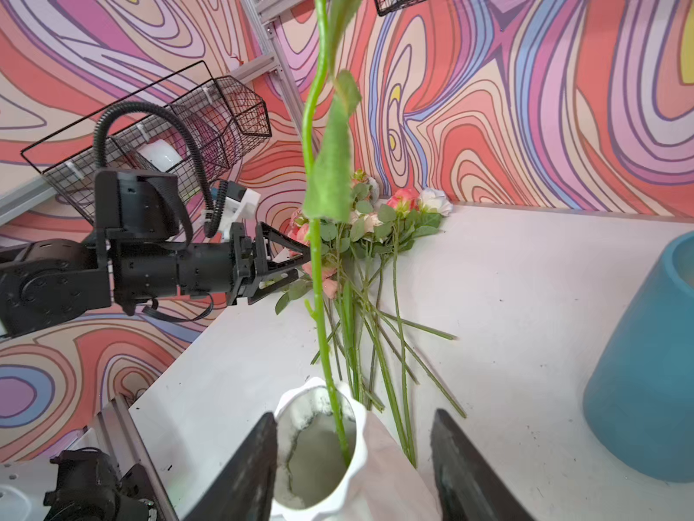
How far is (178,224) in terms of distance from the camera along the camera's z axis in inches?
12.25

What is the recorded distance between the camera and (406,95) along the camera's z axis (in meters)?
0.633

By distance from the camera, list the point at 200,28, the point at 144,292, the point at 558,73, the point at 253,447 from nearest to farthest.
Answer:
the point at 253,447
the point at 144,292
the point at 558,73
the point at 200,28

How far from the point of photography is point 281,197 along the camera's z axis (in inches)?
32.70

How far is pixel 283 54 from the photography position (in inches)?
28.89

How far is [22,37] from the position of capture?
45.2 centimetres

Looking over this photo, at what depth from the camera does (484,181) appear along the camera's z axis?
639mm

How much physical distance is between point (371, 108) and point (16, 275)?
2.202 ft

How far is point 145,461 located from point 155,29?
723 mm

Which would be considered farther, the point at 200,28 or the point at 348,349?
the point at 200,28

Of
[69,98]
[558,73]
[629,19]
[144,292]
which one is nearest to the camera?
[144,292]

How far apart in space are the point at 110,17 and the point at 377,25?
0.480 meters

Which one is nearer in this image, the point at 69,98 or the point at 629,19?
the point at 629,19

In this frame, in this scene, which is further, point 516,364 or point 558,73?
point 558,73

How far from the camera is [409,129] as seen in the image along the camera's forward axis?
677mm

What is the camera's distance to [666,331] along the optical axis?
7.28 inches

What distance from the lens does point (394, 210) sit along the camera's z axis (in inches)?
25.03

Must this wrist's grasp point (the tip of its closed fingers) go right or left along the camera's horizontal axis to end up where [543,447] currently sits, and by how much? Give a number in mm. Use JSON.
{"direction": "right", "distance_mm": 212}

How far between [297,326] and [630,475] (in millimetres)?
487

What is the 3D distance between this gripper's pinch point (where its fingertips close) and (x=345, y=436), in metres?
0.102

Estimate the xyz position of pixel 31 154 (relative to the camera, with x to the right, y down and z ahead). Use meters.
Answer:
(-0.502, -0.157, 0.472)

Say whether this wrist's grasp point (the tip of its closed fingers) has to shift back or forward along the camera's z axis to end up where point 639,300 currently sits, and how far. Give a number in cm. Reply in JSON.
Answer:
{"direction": "forward", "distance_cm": 11.0}

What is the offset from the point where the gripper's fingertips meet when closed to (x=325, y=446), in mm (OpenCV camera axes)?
(-16, 65, 100)

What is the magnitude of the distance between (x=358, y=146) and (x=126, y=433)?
0.775 m

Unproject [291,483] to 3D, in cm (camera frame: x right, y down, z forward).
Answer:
(-3.3, 12.4, 17.5)

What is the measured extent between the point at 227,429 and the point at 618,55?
0.781 m

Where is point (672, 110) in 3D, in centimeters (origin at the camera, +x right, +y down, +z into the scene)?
(46.0, -19.7, 40.3)
